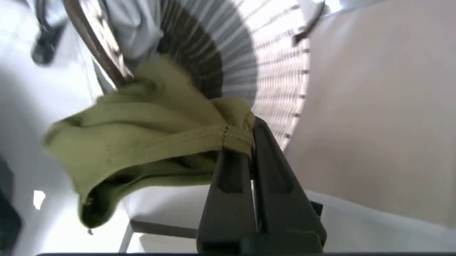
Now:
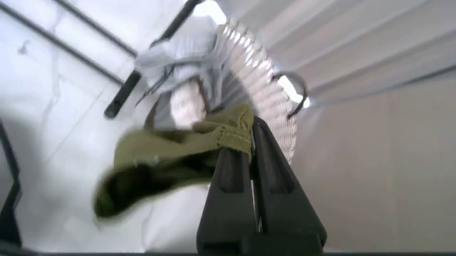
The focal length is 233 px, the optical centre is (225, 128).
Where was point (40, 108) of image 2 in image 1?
out of view
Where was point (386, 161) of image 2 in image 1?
[450, 89]
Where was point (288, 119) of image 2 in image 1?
[296, 43]
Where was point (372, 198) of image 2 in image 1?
[418, 141]
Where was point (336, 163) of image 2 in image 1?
[371, 93]
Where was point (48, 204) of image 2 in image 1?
out of view
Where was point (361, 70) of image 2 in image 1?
out of view
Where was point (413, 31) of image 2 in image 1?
out of view
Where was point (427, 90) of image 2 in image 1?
out of view
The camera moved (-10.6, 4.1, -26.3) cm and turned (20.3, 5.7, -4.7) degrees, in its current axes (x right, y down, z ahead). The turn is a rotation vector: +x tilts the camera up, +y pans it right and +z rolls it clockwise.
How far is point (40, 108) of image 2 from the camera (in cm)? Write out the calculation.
Same point in image 1: out of view, so can't triangulate
Depth by eye ≈ 71.9 cm
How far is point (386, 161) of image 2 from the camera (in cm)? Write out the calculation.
Same point in image 1: (450, 89)
Lens distortion: too large to triangulate
Depth by eye ≈ 96.3 cm
